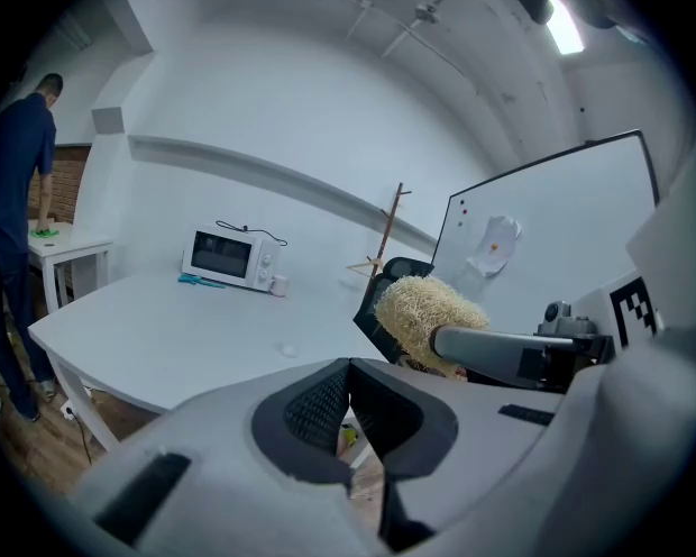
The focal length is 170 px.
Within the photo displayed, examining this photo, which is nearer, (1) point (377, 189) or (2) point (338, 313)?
(2) point (338, 313)

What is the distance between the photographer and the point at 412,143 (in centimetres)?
125.2

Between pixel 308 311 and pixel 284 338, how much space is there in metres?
0.258

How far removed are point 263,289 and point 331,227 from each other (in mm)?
762

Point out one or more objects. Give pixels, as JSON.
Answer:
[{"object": "ceiling lamp", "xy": [566, 27]}]

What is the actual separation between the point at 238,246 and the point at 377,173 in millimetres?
1130

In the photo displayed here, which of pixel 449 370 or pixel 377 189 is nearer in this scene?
pixel 449 370

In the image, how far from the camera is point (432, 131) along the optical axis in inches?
51.35

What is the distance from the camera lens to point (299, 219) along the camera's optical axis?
1198 millimetres

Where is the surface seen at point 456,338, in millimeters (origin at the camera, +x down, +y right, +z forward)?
(40, 72, 98)

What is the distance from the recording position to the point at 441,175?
144.4cm

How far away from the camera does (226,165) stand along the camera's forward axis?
904 millimetres

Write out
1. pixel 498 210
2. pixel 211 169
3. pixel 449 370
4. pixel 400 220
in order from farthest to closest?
pixel 400 220
pixel 211 169
pixel 498 210
pixel 449 370

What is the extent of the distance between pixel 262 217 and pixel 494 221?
140.1 centimetres

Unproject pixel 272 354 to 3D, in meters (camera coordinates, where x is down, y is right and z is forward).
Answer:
(0.198, -0.196, 0.400)

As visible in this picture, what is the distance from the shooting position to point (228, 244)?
655 millimetres

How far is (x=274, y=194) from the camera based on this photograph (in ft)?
3.577

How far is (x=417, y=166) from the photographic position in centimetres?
132.1
